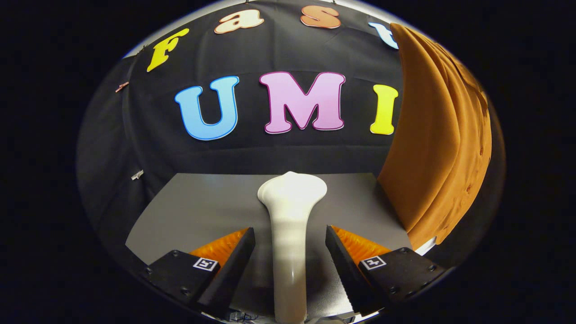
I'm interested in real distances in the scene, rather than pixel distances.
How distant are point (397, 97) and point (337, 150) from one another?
48.4 centimetres

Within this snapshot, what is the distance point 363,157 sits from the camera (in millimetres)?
723

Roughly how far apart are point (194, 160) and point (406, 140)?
845 mm

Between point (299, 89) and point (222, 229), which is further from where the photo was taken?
point (299, 89)

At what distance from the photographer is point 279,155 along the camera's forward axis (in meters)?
0.693

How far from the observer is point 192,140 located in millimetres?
596

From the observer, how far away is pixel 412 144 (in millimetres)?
145

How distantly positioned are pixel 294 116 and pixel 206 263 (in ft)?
2.027

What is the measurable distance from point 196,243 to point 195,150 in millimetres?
617

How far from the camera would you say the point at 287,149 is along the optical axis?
0.677m

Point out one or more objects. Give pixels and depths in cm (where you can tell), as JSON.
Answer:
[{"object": "grey tabletop", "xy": [202, 207], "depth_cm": 24.0}, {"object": "white plastic garment steamer", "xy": [290, 234], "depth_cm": 15.5}, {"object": "orange-brown cloth garment", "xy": [441, 134]}]

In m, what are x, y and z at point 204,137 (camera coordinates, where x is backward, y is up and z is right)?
(-0.598, 0.166, -0.411)

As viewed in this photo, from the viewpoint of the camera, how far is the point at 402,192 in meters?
0.183

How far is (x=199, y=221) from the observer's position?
8.27 inches

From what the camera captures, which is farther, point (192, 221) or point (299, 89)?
point (299, 89)

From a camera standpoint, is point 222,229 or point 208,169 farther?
point 208,169

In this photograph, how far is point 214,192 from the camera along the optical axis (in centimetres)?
28.1

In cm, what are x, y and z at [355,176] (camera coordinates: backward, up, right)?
(-29.5, -2.1, 13.7)
